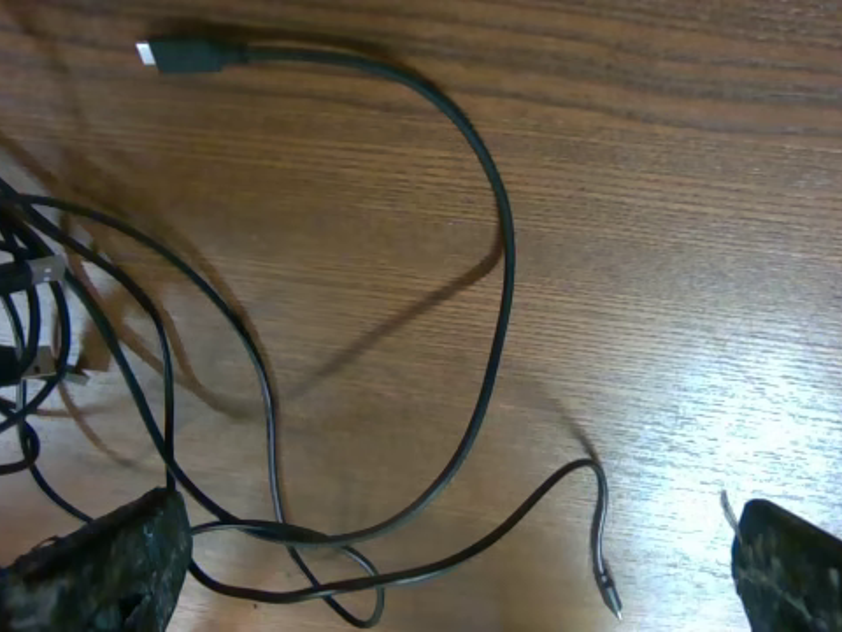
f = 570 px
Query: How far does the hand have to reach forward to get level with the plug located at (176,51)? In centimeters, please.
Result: around 14.7 cm
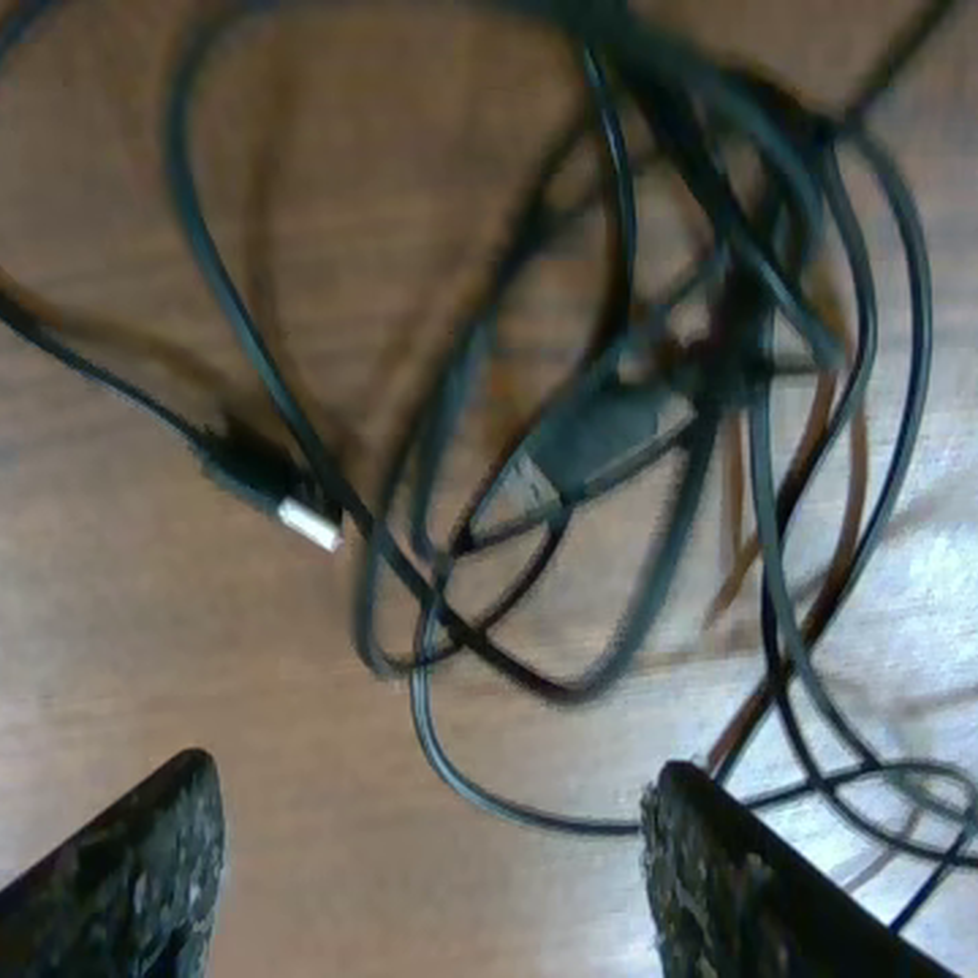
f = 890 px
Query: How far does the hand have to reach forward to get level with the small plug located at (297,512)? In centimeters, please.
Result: around 8.2 cm
